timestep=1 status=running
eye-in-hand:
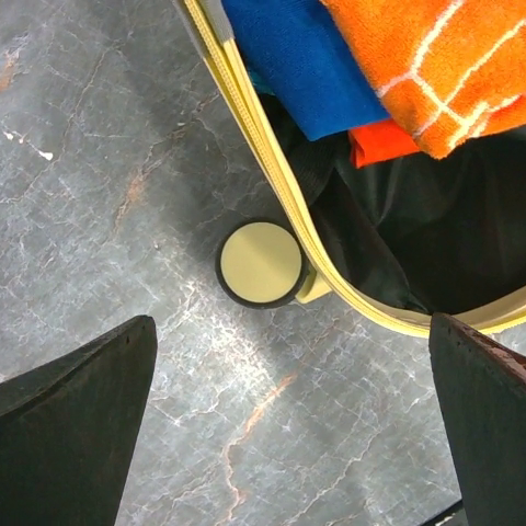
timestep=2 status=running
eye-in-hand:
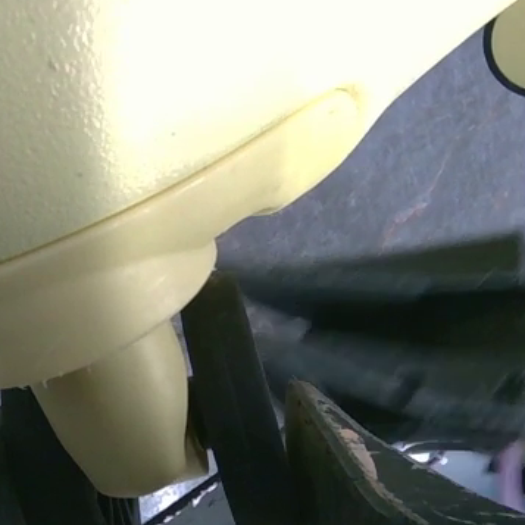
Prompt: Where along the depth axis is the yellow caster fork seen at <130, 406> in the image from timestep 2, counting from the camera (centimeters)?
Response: 10.6 centimeters

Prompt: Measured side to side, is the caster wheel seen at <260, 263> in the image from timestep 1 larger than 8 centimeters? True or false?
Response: false

